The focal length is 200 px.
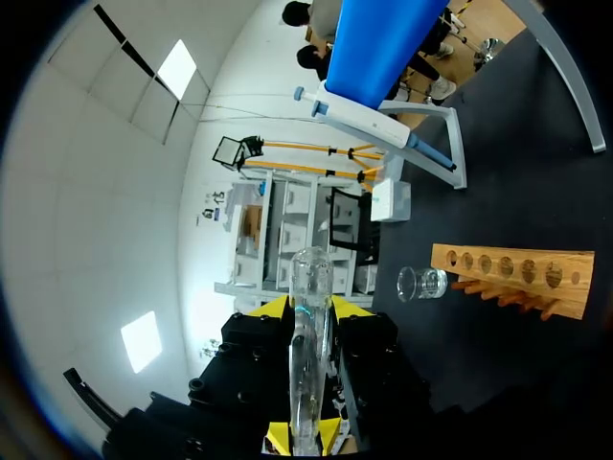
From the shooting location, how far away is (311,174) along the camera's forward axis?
1870 millimetres

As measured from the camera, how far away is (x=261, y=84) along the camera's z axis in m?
2.340

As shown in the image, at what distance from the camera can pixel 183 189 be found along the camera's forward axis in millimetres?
2259

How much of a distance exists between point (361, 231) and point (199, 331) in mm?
2536

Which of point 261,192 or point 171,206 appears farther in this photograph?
point 171,206

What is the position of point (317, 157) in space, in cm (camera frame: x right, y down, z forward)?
(8.2, -80.2, 232.6)

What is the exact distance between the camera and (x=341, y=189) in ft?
6.591

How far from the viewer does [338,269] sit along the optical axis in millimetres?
1822

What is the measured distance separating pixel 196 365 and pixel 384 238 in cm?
338.7

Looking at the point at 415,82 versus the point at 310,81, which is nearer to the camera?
the point at 415,82

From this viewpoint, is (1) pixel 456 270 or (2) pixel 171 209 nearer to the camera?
(1) pixel 456 270

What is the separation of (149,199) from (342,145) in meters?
2.323

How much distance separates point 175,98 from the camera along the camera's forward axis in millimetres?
1595

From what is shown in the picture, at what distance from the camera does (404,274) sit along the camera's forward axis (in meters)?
0.337

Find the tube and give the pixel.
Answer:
(308,369)

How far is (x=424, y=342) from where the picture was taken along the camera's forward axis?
323mm

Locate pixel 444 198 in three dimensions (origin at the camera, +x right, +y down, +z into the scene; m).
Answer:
(0.269, -0.052, 0.339)

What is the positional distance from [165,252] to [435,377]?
2.653m
